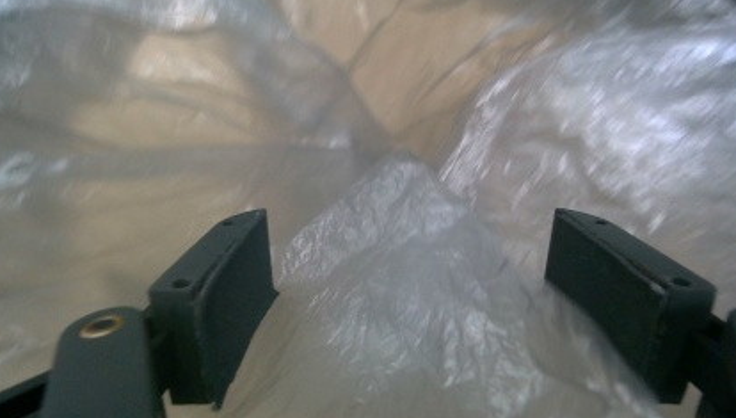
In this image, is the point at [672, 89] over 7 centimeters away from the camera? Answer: yes
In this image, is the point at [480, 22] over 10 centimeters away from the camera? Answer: yes
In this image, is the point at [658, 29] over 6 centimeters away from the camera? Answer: yes
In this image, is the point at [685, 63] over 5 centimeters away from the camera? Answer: yes
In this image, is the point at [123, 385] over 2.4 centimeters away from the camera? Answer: yes
